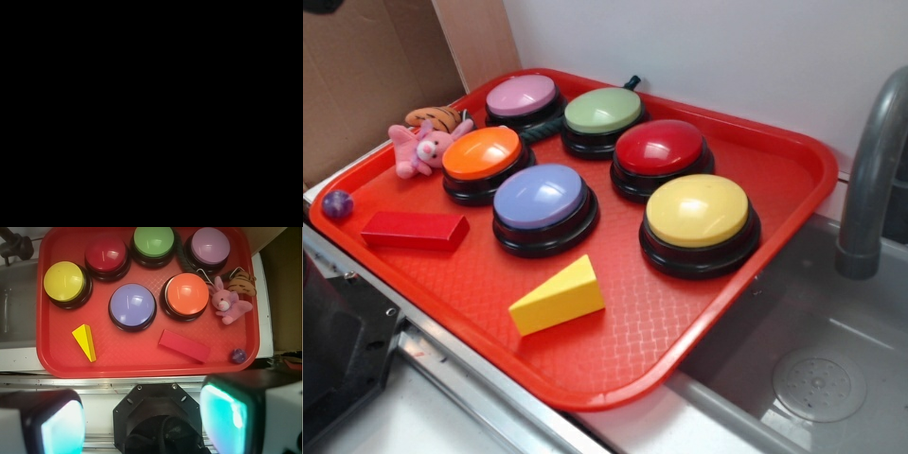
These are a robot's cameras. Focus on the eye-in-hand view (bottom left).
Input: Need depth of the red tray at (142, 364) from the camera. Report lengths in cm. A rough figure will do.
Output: 27 centimetres
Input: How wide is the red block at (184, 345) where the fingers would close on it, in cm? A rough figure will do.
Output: 3 centimetres
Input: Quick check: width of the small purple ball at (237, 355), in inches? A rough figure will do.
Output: 1 inch
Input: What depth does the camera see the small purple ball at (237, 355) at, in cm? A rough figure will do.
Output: 26 centimetres
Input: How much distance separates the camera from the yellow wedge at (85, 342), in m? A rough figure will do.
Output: 0.25 metres
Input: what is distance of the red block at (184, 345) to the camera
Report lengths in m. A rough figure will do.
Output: 0.26 metres
